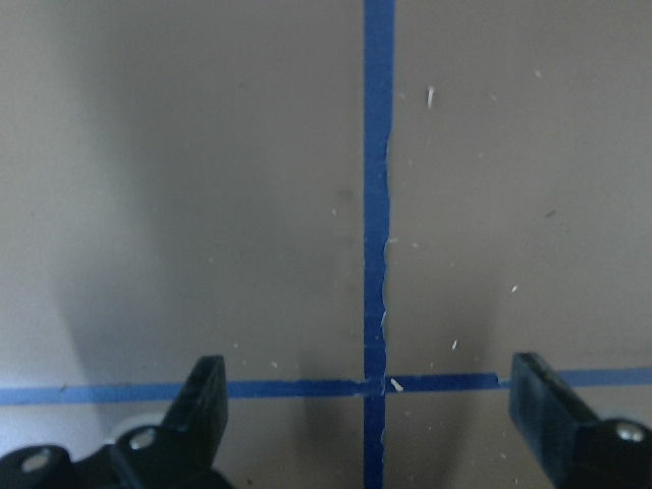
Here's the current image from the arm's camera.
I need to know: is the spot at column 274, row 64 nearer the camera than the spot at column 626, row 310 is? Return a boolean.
true
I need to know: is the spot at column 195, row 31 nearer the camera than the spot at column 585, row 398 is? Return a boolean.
true
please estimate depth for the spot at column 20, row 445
23.1 cm
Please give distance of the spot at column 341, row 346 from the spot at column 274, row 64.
11.7 cm
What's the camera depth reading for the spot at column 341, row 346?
20.7 cm
